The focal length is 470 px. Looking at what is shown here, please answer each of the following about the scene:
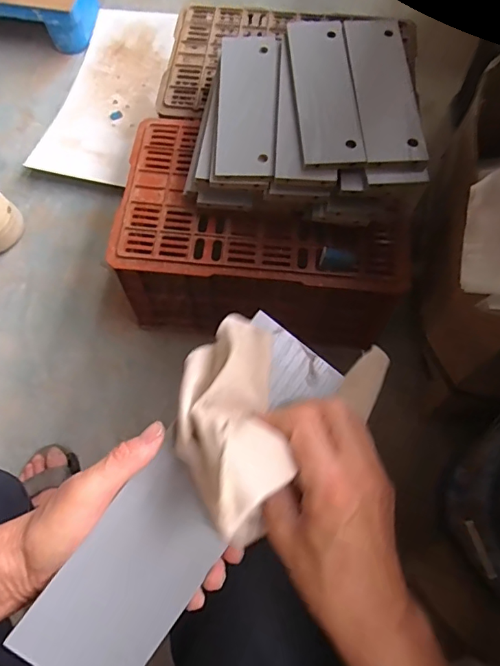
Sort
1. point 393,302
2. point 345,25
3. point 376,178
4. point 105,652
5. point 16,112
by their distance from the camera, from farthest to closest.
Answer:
point 16,112, point 393,302, point 345,25, point 376,178, point 105,652

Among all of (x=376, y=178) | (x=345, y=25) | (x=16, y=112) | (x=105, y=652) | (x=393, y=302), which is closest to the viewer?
(x=105, y=652)

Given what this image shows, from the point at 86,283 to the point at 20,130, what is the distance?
1.445 ft

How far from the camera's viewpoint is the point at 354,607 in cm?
26.9

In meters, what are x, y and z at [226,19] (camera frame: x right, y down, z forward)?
(-0.044, -0.585, 0.880)

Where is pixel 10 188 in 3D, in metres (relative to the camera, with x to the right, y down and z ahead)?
(-0.509, -0.308, 1.004)

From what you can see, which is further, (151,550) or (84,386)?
(84,386)

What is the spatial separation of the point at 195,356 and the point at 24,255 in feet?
2.538

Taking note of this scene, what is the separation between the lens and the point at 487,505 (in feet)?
1.946

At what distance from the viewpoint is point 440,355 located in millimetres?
670

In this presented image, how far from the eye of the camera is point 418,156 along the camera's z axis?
60.9 centimetres

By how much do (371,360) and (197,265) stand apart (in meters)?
0.382

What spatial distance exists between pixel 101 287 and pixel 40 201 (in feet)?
0.828

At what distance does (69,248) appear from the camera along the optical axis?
96.8 centimetres

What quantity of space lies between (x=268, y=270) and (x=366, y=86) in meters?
0.282

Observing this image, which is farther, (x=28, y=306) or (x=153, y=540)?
(x=28, y=306)

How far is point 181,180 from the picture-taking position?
0.754 meters

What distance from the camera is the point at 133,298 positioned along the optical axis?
0.777m

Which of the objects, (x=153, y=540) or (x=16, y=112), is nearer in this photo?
(x=153, y=540)

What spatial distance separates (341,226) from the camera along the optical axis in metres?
0.688

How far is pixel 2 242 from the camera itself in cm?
93.4

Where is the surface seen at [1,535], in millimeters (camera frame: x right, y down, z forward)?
(-161, 131, 306)

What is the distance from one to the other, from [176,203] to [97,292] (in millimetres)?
291
